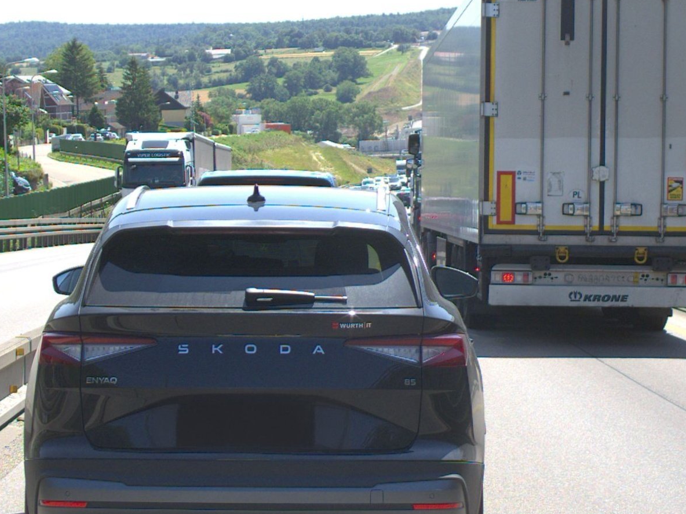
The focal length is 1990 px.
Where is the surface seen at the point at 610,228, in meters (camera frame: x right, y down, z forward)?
(2.76, -0.29, 20.57)

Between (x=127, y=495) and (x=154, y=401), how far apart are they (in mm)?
337

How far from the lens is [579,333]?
2340 centimetres

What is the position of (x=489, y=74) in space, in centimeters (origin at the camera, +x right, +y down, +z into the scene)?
(167, -207, 2269)

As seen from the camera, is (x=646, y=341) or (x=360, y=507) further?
(x=646, y=341)

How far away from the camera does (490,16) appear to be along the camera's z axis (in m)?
22.5

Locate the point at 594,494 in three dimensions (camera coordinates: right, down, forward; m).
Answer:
(1.34, 1.27, 10.68)

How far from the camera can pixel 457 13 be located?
2070cm

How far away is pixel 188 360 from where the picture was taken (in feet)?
22.8

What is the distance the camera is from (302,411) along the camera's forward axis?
7.00 meters

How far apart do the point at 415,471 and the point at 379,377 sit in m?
0.35

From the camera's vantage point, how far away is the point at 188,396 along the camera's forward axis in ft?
22.7

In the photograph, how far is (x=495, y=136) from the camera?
68.0 feet

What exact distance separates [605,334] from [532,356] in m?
3.61

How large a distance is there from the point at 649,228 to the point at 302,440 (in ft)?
46.3

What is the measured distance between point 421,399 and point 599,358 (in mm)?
13279

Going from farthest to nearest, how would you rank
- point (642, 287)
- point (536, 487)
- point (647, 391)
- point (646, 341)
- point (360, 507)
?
point (646, 341) → point (642, 287) → point (647, 391) → point (536, 487) → point (360, 507)

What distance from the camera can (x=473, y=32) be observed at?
1010 inches

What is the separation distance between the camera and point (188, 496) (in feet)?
23.0

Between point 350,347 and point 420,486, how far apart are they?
1.79 ft

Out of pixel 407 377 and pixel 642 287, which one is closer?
pixel 407 377

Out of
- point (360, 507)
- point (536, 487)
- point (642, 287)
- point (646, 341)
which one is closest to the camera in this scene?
point (360, 507)

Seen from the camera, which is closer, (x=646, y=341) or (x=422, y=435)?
(x=422, y=435)
